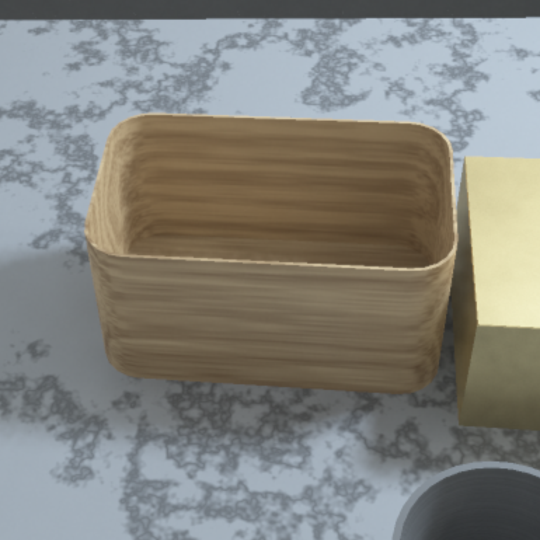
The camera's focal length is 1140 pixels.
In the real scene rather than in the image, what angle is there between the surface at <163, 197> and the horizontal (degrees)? 90°
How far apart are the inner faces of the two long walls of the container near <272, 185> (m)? 0.105 metres
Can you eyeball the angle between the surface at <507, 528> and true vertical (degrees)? 9°
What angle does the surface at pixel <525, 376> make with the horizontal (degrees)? 90°
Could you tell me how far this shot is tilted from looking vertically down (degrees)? 43°
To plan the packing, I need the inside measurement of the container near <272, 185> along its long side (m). 0.177 metres
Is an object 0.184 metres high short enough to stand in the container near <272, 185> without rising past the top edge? Nope
